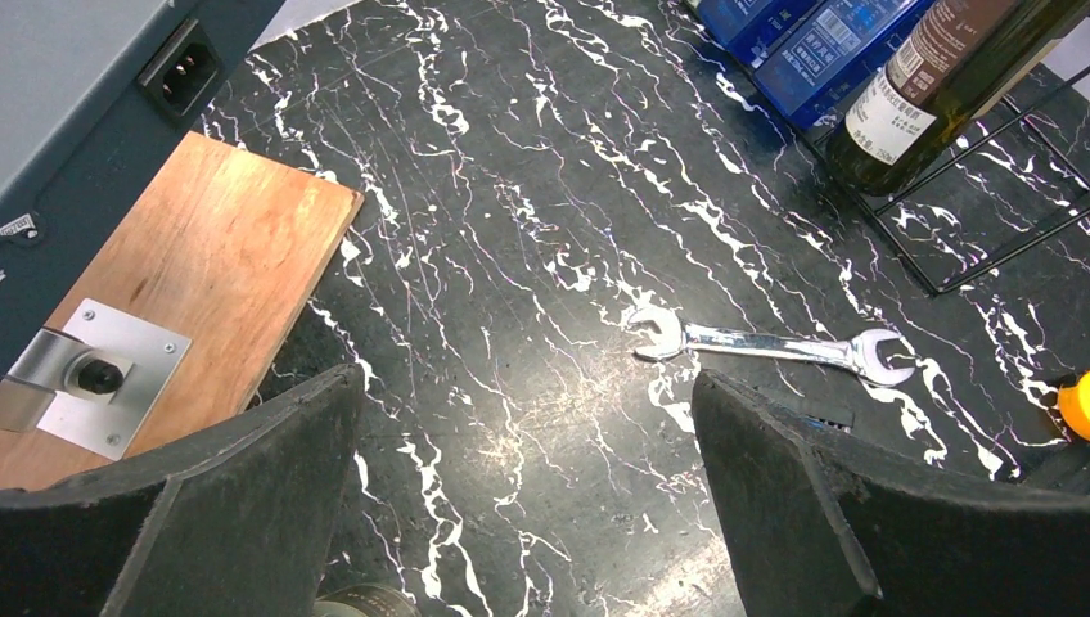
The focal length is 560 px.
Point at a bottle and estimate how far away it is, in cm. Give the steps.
Location: (974, 44)
Opposite edges: (910, 35), (983, 110)
Span in the image = sqrt((983 - 910)^2 + (110 - 35)^2) = 105 px
Real span ≈ 7.0 cm
Depth = focal length * real span / span in the image = 560 * 7.0 / 105 = 37.3 cm
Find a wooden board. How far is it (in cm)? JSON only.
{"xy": [210, 262], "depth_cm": 45.6}
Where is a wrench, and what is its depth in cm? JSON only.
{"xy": [852, 354], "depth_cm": 44.3}
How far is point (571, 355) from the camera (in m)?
0.446
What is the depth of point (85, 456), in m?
0.400
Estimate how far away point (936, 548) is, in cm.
6.1
